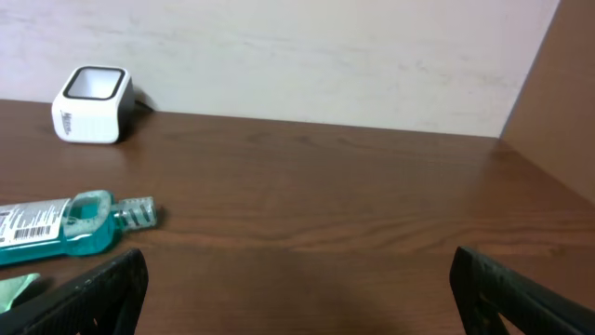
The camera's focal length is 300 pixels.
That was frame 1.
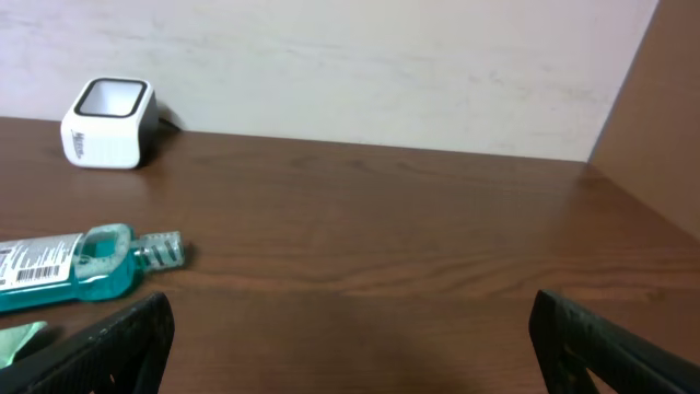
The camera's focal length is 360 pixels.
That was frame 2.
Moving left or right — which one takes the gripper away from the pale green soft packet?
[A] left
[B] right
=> B
